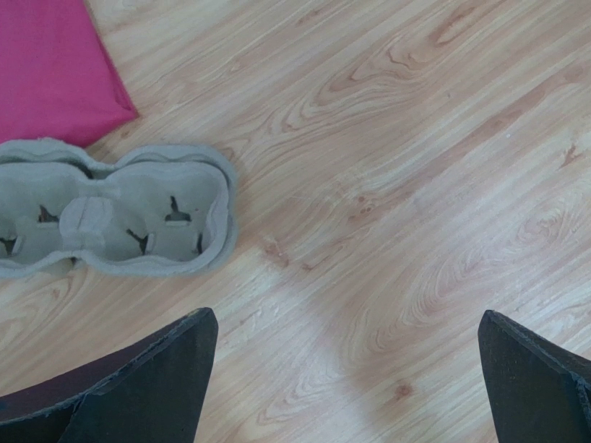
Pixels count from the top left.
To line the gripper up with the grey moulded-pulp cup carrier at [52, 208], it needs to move 248 mm left.
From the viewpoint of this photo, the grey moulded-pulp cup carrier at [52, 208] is 386 mm away.
